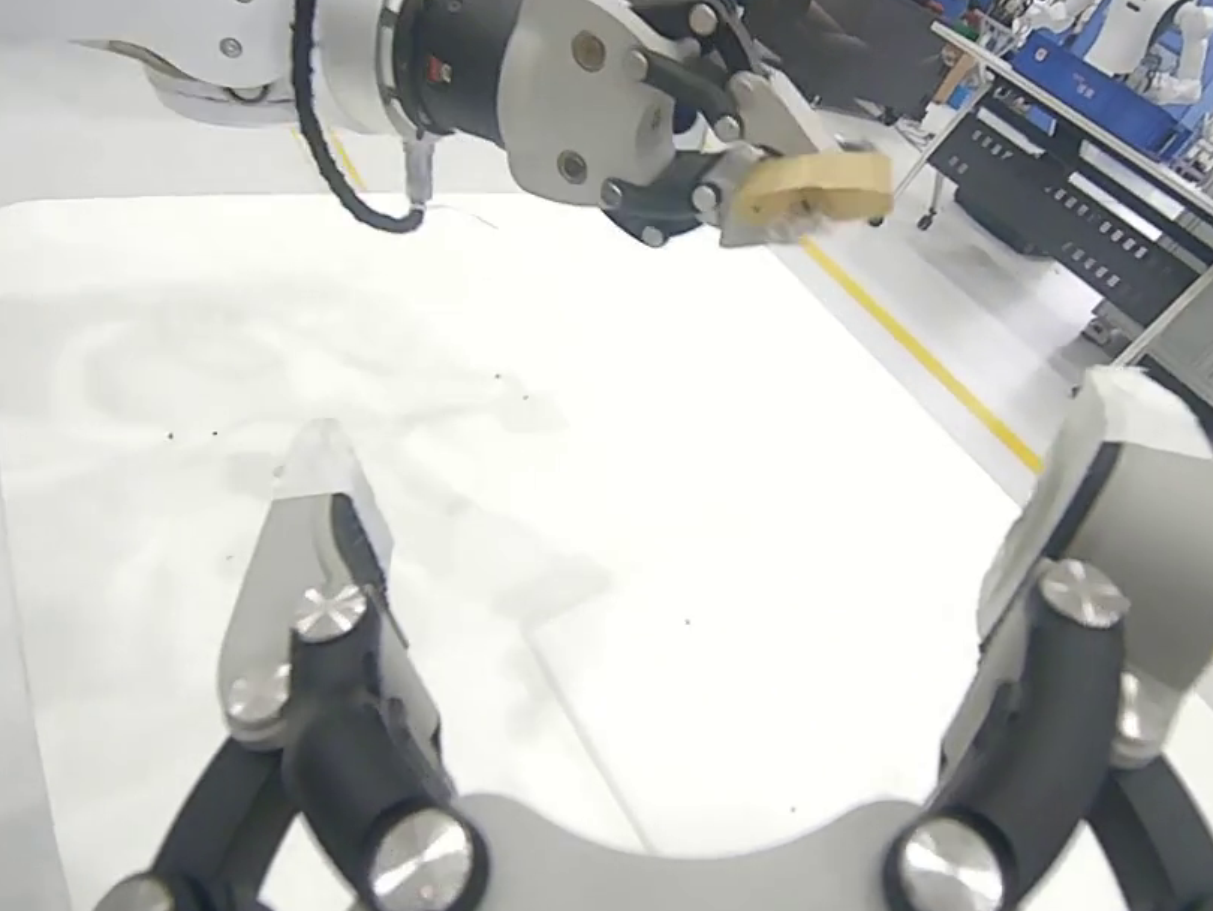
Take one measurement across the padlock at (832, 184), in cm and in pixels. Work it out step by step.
True span ≈ 4.7 cm
Endpoints: (739, 190), (890, 181)
Span in pixels = √((890 - 739)² + (190 - 181)²) = 151 px
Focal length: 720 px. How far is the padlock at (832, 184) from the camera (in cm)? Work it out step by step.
Distance = focal length · true span / span in pixels = 720 · 4.7 / 151 = 22.4 cm
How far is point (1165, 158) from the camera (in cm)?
248.7
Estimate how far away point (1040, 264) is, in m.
3.674
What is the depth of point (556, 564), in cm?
38.3
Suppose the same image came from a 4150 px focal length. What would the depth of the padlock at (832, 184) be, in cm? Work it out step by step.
Distance = focal length · true span / span in pixels = 4150 · 4.7 / 151 = 129.2 cm
